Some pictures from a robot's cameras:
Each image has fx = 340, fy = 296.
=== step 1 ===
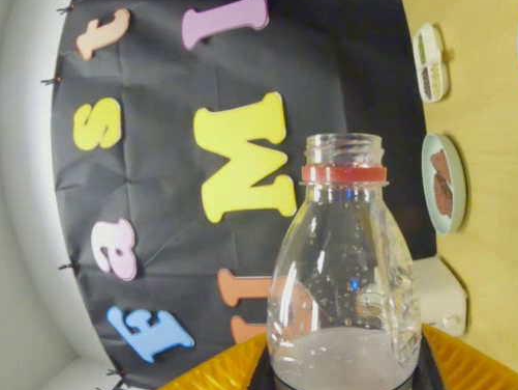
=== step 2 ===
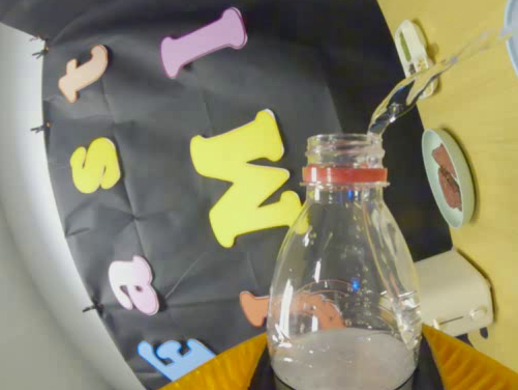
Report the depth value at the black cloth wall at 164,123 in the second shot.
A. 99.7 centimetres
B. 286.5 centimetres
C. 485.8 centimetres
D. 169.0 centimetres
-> A
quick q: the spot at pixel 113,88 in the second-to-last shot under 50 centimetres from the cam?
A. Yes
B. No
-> B
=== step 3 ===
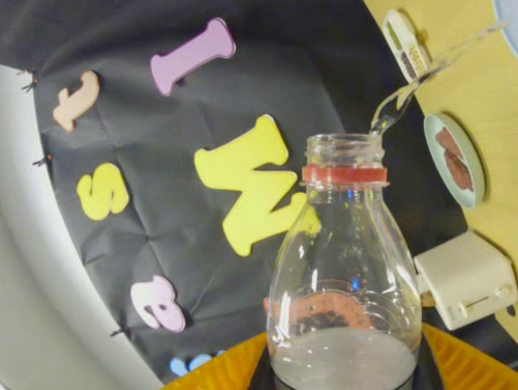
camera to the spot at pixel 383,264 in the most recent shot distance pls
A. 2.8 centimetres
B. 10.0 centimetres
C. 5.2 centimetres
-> B
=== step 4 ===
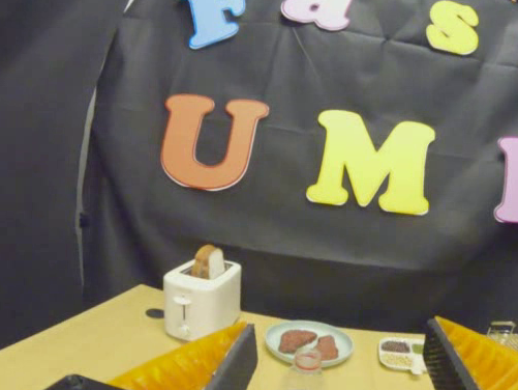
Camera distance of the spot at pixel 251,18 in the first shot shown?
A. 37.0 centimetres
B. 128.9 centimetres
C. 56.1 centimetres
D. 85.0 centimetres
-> D
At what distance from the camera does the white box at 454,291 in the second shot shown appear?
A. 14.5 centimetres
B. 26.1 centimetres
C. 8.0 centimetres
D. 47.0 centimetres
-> D
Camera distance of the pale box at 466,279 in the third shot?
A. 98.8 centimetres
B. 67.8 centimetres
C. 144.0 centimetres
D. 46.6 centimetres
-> D
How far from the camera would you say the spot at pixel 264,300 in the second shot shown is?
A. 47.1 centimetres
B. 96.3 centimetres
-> B
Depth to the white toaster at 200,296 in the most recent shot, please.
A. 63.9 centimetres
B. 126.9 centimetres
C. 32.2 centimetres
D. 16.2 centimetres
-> A
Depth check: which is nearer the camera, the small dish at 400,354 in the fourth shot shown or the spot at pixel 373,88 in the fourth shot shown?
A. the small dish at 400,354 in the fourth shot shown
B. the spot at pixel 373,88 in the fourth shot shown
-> A
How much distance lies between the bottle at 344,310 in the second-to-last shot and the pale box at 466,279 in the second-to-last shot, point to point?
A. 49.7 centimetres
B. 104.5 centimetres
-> A
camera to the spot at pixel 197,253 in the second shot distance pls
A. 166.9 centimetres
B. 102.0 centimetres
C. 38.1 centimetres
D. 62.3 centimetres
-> B
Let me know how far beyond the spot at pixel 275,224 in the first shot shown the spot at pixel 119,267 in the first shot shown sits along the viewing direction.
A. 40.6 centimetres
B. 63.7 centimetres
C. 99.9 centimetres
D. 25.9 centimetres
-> D
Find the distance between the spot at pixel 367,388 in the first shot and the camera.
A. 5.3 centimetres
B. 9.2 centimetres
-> B
